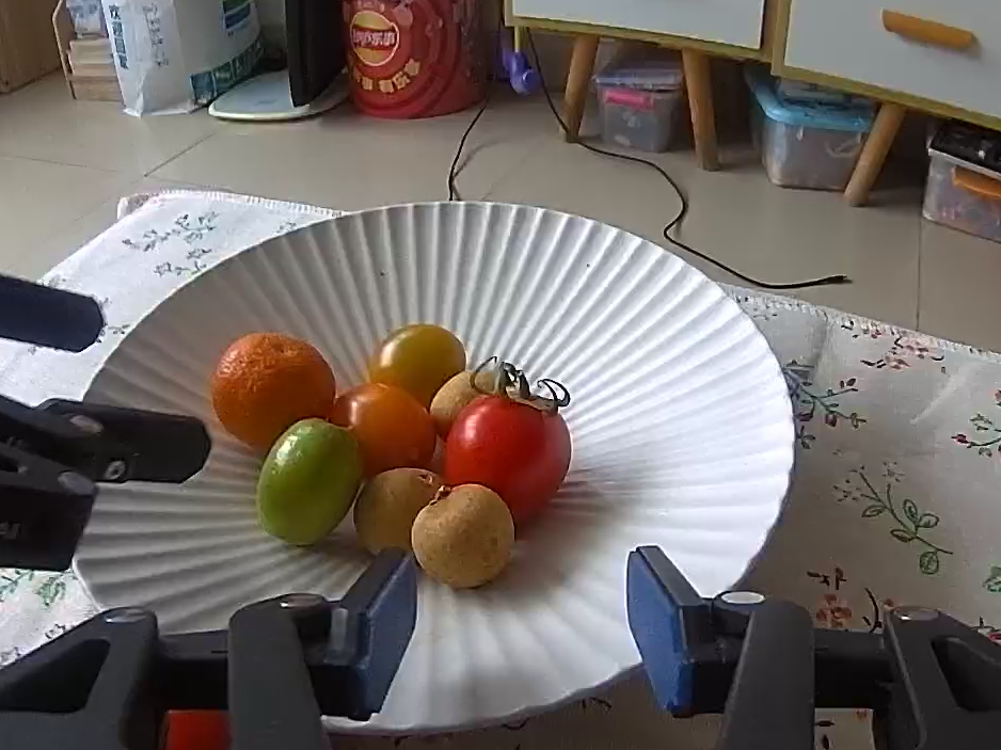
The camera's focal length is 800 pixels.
Out of the white plate and the small brown fruit at (464, 533), which one is the farther away? Reply in plain English. Between the white plate and the small brown fruit at (464, 533), the one lying at greater depth is the white plate.
To pick up the green fruit at (311, 476), how wide is it across? Reply in plain English. The green fruit at (311, 476) is roughly 2.5 cm across.
Distance of the red tomato at (512, 447) relative to the white plate at (678, 418)? Reply in plain English. Taking depth into account, the white plate at (678, 418) and the red tomato at (512, 447) are 5.3 cm apart.
